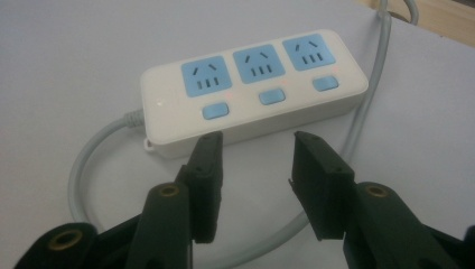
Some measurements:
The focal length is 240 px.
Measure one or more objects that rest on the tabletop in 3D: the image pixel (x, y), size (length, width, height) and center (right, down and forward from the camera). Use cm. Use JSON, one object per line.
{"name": "white power strip", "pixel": [248, 92], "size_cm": [16.3, 7.0, 3.1], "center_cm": [1.1, -3.2, 19.5]}

